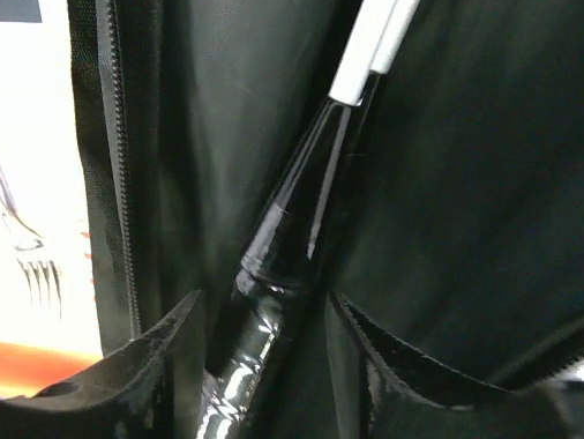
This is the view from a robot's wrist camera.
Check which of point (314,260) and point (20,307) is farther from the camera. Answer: point (20,307)
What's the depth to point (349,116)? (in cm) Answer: 13.6
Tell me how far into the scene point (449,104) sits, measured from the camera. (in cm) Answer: 17.6
